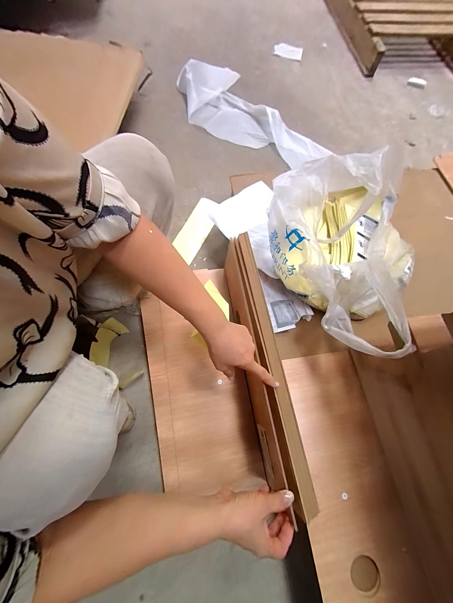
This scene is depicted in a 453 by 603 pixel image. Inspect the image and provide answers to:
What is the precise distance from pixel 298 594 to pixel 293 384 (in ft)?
1.375

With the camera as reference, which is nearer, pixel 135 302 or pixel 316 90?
pixel 135 302

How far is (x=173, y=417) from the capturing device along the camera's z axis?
0.489 meters

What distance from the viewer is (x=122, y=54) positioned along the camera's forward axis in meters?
0.865

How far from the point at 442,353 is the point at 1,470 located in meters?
0.502

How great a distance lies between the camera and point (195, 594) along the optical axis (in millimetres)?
426

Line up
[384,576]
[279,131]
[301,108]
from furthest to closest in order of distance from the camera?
[301,108] → [279,131] → [384,576]

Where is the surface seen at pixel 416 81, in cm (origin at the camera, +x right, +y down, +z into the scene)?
(97.7, -112.8, 108.5)

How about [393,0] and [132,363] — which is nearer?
[132,363]

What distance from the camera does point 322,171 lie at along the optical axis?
0.463 m

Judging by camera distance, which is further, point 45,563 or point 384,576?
point 384,576

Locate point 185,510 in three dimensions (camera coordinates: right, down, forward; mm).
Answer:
(-53, 272, 274)

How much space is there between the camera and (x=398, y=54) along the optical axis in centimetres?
118.5

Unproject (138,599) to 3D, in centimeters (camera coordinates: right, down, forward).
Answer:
(-17.1, 57.9, 41.1)

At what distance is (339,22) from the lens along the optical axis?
1311 mm

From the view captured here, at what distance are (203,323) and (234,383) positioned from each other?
28.7 cm

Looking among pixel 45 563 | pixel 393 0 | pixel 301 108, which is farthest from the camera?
pixel 393 0

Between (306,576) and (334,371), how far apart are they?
1.359ft

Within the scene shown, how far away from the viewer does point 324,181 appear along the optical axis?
18.81 inches

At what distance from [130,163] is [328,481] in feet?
2.090

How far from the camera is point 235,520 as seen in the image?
0.915 ft

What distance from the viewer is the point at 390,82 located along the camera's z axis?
1.116 meters

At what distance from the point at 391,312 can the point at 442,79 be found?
1679mm
